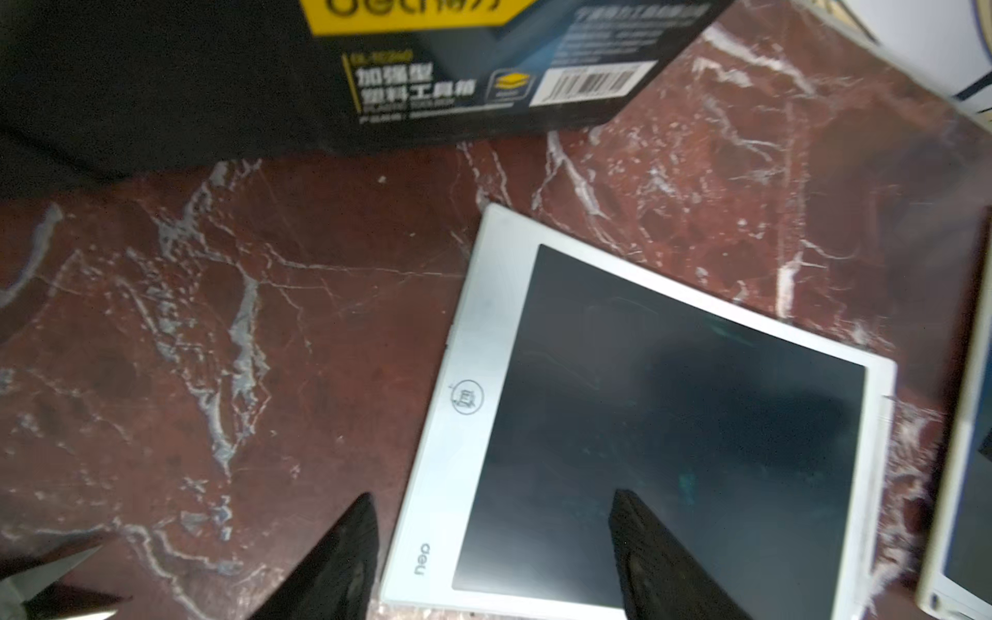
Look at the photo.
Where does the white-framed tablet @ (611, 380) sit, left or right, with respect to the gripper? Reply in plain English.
To center on the white-framed tablet @ (611, 380), the arm must translate right.
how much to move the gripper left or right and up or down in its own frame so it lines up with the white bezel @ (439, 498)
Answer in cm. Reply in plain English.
To center the white bezel @ (439, 498) on the tool axis, the gripper moves 2.3 cm to the left and 4.2 cm down.
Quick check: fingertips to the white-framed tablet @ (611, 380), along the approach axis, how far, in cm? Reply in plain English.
Moving straight along its axis, the tool tip reaches the level of the white-framed tablet @ (611, 380) after 7.0 cm.
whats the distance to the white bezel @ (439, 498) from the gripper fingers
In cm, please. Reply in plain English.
Right now, the white bezel @ (439, 498) is 5.8 cm from the gripper tips.
